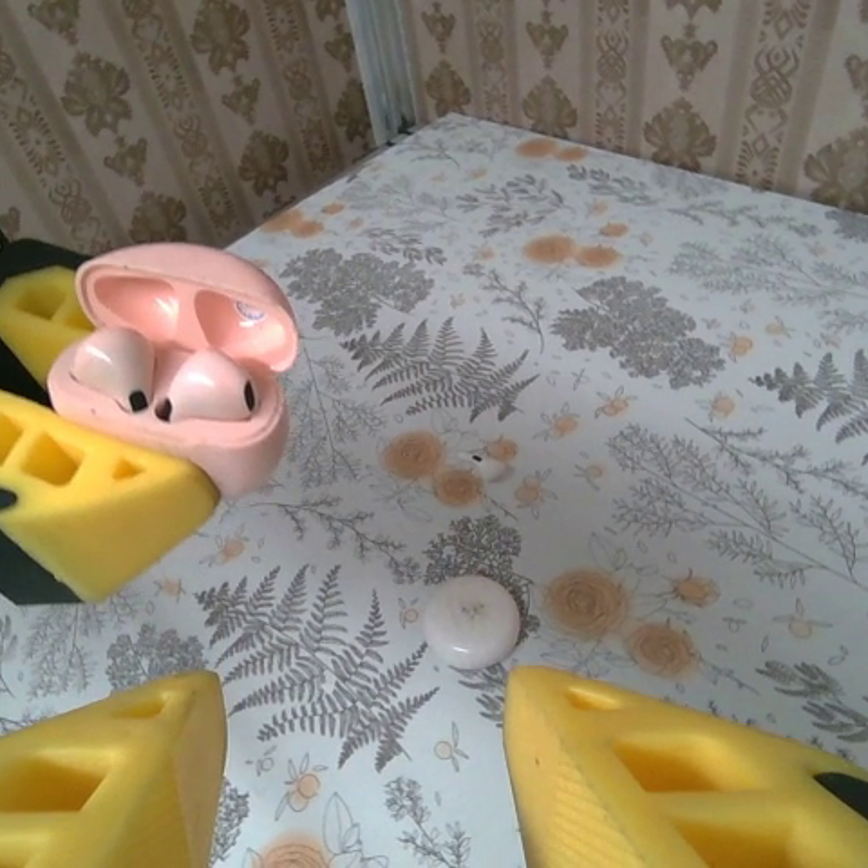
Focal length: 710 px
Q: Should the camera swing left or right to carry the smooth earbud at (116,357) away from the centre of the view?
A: Right.
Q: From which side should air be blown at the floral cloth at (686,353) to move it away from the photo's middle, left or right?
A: Left.
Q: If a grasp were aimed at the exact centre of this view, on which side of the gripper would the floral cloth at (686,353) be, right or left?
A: Right.
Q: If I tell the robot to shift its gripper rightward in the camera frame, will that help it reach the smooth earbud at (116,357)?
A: No.
